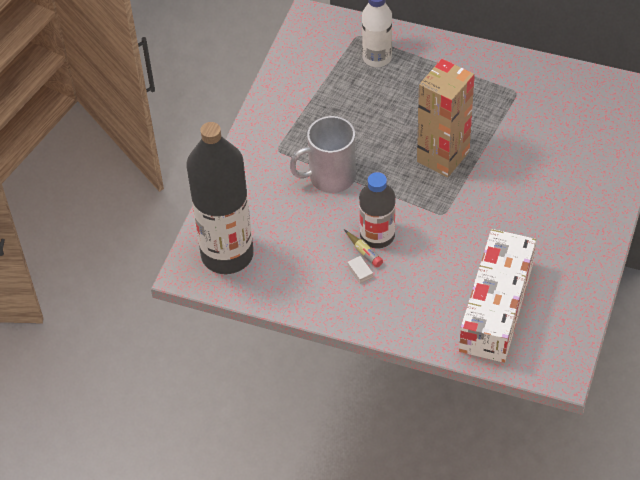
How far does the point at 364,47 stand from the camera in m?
2.810

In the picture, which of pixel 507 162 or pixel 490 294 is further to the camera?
pixel 507 162

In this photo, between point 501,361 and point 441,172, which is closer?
point 501,361

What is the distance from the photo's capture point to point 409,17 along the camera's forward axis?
319.8 centimetres

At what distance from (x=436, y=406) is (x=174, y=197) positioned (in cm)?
84.4

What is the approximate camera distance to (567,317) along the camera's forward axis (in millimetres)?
2496

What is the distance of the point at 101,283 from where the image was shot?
3619 millimetres

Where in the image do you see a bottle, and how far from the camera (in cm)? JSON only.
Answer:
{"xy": [377, 212], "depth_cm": 251.2}

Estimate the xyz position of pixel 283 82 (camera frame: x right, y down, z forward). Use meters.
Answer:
(-0.066, -0.283, 2.819)

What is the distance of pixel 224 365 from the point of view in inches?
136.77

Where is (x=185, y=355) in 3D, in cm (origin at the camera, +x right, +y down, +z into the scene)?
(-29.9, 25.7, 349.3)

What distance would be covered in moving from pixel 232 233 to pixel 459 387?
1085 millimetres

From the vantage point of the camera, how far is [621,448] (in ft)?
10.883

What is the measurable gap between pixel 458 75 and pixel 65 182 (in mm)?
1518

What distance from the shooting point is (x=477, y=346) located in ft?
7.989

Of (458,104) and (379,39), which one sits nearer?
(458,104)

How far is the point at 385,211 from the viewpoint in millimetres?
2515

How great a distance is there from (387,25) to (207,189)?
1.817ft
